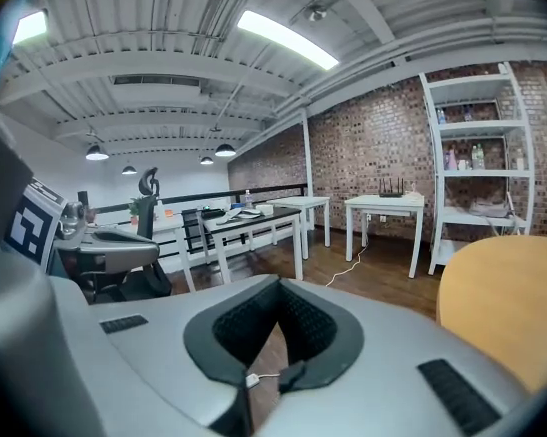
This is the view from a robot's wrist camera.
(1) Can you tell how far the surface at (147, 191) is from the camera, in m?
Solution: 0.82
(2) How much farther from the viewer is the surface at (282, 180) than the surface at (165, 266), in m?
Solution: 2.02
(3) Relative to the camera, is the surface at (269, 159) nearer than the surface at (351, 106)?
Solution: No.
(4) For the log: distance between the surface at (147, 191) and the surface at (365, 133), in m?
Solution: 2.71
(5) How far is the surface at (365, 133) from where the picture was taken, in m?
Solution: 1.87
